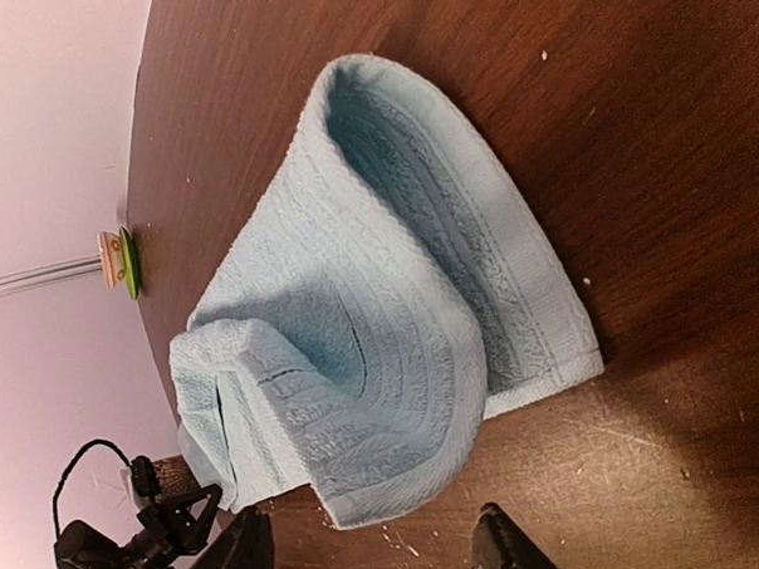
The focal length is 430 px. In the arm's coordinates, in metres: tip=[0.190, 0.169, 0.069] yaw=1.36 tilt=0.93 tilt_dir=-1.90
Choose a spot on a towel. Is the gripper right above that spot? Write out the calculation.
Towel: pixel (391, 304)
Going straight down, the gripper lands at: (427, 493)
Gap right in the image ≈ -0.053 m
Gap up in the image ≈ 0.032 m
Image right, in the arm's axes = (cos(yaw), sin(yaw)) = (cos(1.36), sin(1.36)) = (0.209, 0.978)
Image up, in the arm's axes = (-sin(yaw), cos(yaw)) = (-0.978, 0.209)
Move = gap right · image right + gap up · image up = -0.053 · (0.209, 0.978) + 0.032 · (-0.978, 0.209) = (-0.042, -0.045) m
New position = tip + move = (0.190, 0.169) + (-0.042, -0.045) = (0.148, 0.124) m
Distance to move = √((-0.042)² + (-0.045)²) = 0.062 m
Lined up (within 0.02 m)? 0.062 ≥ 0.02, so no
